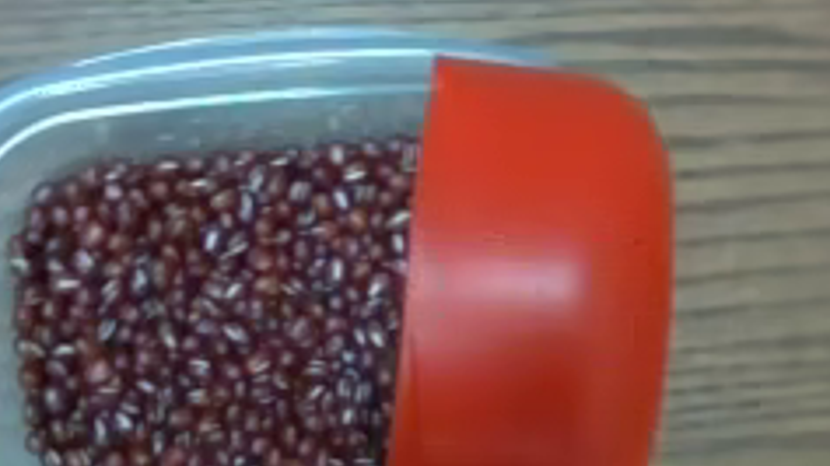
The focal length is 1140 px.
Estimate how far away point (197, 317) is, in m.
0.28
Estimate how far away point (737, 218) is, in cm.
32.6
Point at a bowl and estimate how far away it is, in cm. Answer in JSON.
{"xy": [288, 89], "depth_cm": 24.9}
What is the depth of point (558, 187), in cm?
12.3
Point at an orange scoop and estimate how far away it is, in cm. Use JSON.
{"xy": [537, 324], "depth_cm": 11.9}
